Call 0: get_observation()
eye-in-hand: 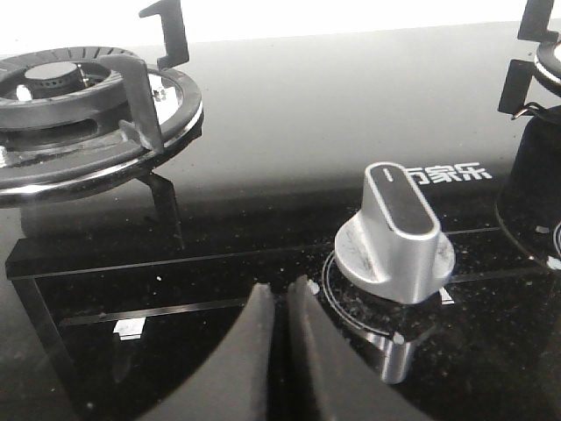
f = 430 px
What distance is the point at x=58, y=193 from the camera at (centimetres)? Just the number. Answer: 24.7
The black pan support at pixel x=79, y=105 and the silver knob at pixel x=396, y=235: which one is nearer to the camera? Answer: silver knob
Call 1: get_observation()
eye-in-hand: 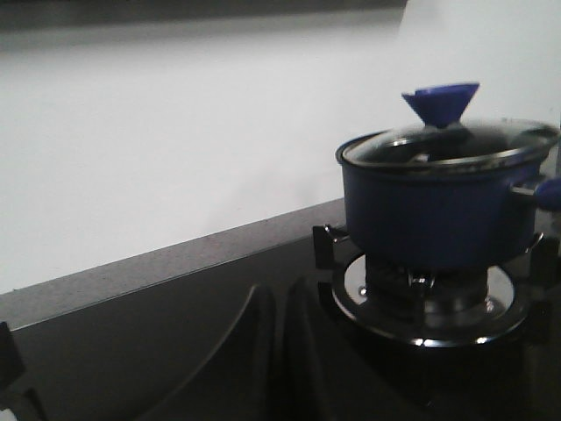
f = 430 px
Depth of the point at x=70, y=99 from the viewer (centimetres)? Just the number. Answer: 48.4
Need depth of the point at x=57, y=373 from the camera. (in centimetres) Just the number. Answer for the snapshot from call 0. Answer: 14.8
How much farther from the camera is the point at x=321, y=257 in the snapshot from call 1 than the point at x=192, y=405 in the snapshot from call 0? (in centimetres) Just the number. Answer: 38.9
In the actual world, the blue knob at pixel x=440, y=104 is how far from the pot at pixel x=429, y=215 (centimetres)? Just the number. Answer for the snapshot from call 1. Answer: 9.2
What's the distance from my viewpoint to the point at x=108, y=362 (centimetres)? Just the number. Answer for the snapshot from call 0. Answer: 15.1
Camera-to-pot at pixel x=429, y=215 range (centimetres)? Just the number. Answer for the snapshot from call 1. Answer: 31.3
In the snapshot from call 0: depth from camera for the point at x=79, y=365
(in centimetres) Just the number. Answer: 15.0
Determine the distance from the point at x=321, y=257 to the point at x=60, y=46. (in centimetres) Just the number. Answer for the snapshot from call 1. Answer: 35.9
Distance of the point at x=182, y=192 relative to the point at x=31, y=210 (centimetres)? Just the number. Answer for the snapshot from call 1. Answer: 17.3
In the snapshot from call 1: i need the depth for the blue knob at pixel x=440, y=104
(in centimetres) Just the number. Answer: 34.1
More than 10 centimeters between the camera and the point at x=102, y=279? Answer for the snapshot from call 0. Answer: Yes
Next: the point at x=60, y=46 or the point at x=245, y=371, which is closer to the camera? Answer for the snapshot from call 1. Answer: point at x=245, y=371
